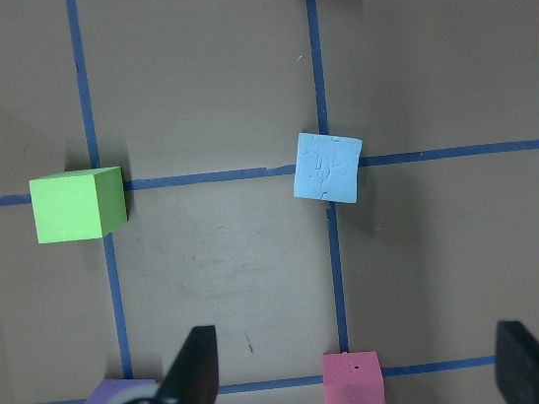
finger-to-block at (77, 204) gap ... 34.9 centimetres
